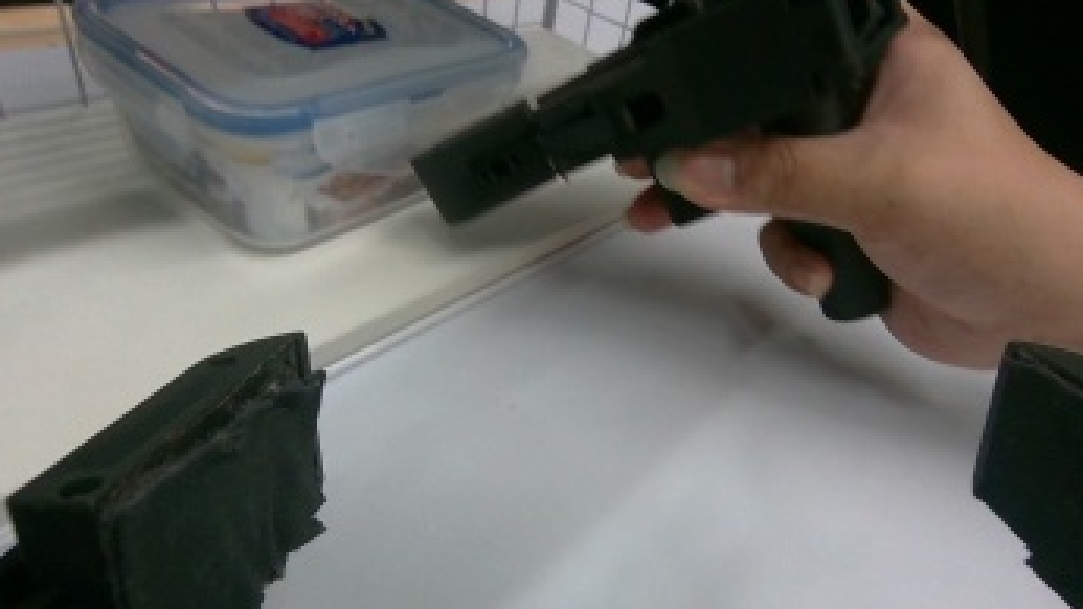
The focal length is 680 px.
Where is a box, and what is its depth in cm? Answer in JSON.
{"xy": [302, 89], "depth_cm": 19.0}
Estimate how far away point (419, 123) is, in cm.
22.1
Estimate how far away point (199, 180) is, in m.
0.20
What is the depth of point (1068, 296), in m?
0.18
